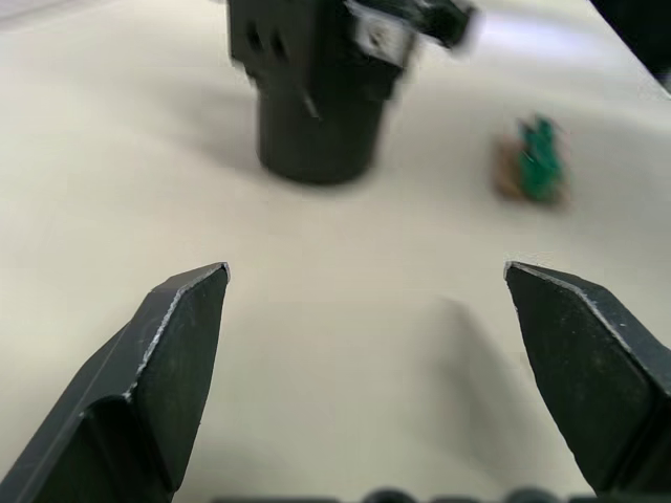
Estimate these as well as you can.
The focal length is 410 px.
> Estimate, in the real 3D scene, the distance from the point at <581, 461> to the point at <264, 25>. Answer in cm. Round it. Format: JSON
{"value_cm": 13}
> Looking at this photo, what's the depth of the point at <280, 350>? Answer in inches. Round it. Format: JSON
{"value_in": 4}
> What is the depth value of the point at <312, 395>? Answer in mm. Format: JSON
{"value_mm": 95}
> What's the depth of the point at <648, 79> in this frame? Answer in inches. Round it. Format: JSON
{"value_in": 12}
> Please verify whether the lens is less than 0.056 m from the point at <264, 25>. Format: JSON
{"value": false}
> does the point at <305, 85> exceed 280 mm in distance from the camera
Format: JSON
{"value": false}
